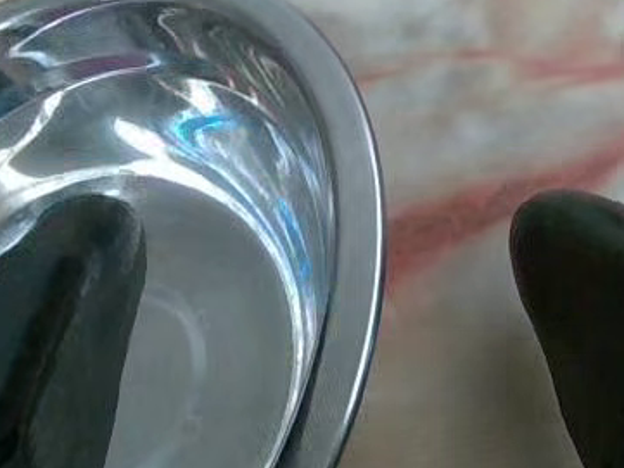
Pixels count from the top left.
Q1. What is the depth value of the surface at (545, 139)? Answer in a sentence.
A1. That's 132 mm.

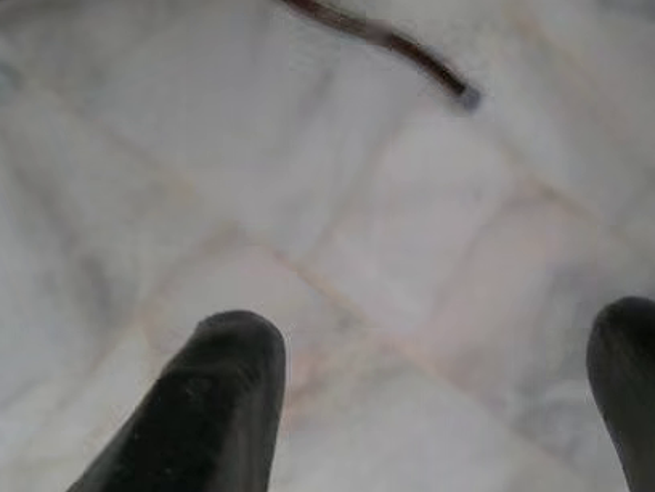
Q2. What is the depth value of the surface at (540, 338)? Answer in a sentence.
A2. That's 661 mm.

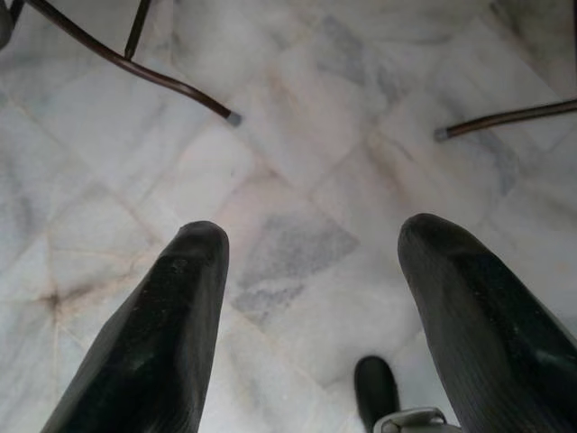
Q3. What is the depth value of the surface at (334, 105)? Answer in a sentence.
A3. That's 787 mm.

